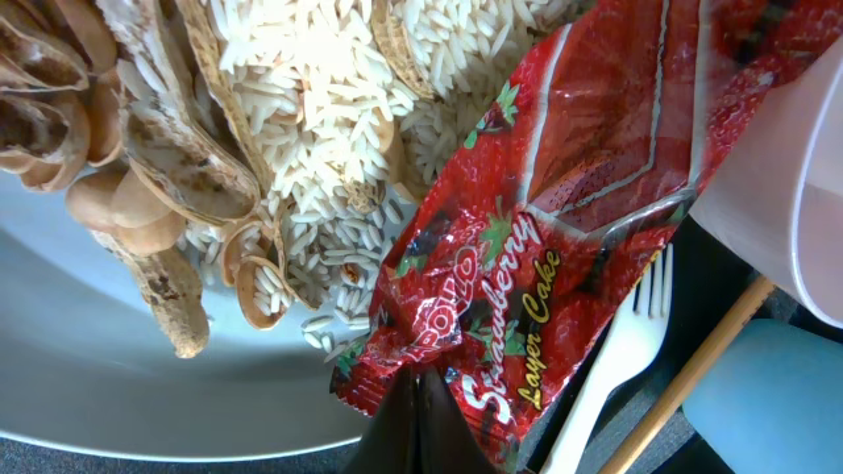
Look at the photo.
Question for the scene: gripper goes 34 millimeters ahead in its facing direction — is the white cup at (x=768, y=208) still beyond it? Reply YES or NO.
NO
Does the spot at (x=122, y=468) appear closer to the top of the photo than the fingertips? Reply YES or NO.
NO.
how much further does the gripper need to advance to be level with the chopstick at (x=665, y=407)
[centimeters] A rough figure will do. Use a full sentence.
Looking down the gripper's axis, the fingertips are behind the chopstick at (x=665, y=407) by 5 centimeters.
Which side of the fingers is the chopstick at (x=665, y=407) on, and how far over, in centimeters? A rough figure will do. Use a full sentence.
Seen from the wrist camera, the chopstick at (x=665, y=407) is offset from the fingertips by 10 centimeters right.
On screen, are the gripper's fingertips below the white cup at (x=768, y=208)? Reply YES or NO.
YES.
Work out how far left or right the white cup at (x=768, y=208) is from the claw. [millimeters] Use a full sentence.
To be in line with the white cup at (x=768, y=208), the fingertips should slide 76 millimeters right.
